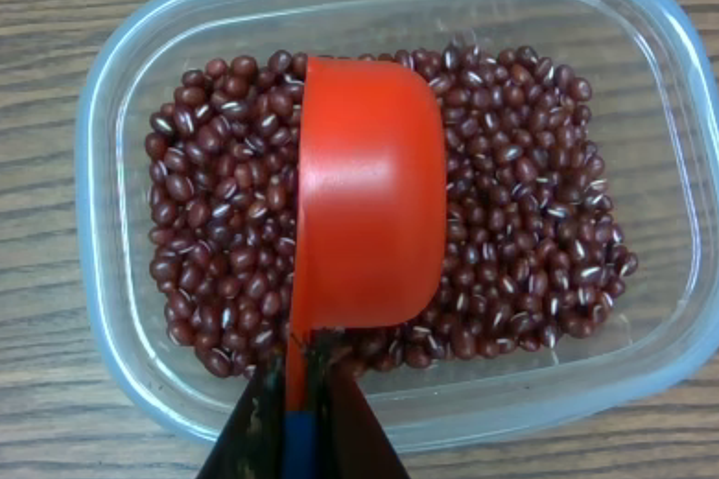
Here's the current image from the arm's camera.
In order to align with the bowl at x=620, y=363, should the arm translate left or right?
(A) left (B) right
B
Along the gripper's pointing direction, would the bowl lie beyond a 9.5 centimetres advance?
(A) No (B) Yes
A
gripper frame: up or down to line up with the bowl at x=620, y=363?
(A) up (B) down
B
